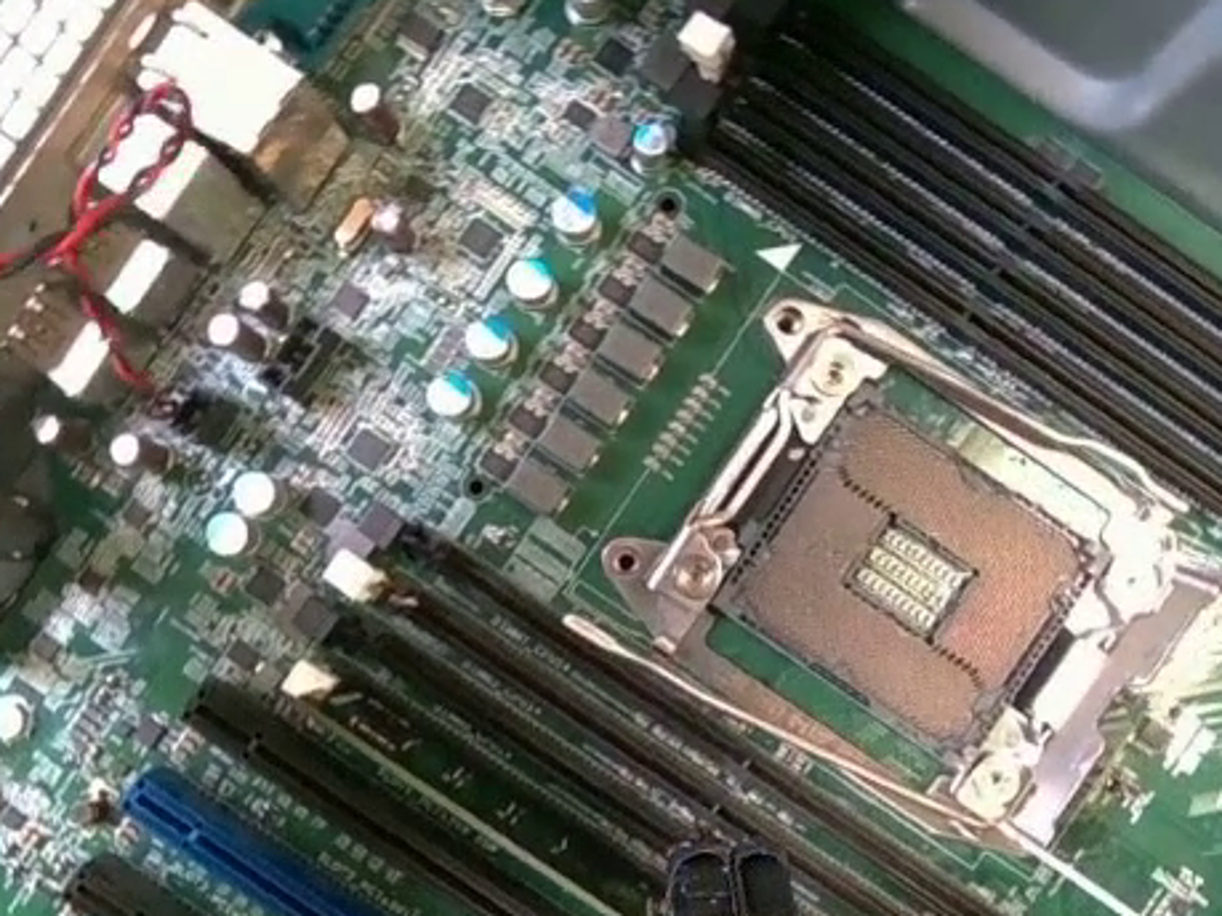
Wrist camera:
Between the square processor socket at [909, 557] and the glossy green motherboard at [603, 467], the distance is 6cm.
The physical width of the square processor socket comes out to 6cm.
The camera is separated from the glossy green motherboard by 20cm.
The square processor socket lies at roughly 20cm from the camera.
